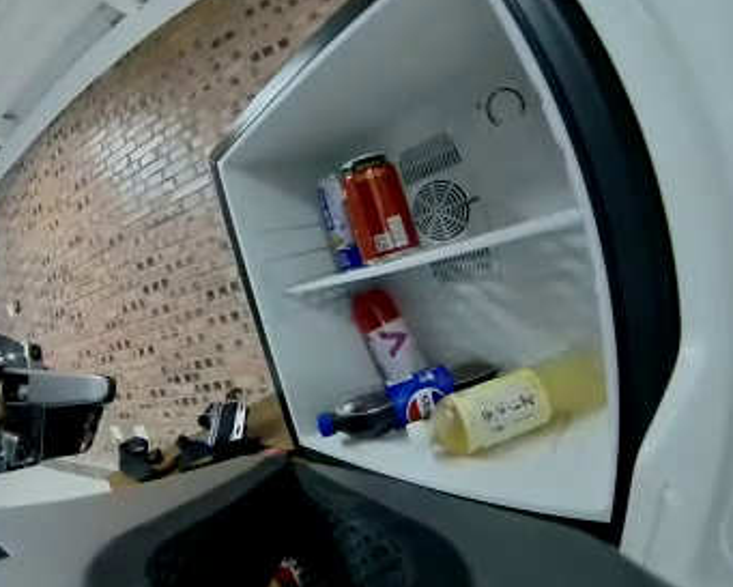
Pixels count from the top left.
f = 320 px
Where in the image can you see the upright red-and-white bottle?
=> [381, 332]
